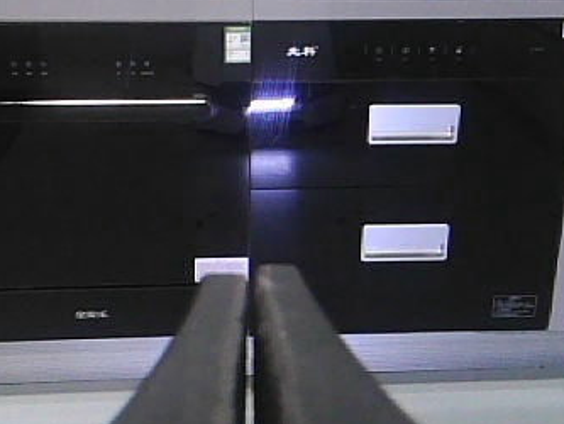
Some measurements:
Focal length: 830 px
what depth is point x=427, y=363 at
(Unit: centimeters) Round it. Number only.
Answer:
172
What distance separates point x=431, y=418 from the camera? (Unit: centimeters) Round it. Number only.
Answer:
163
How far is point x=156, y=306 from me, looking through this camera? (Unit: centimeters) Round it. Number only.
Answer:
159
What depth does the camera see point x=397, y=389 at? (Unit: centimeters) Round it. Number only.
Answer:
170
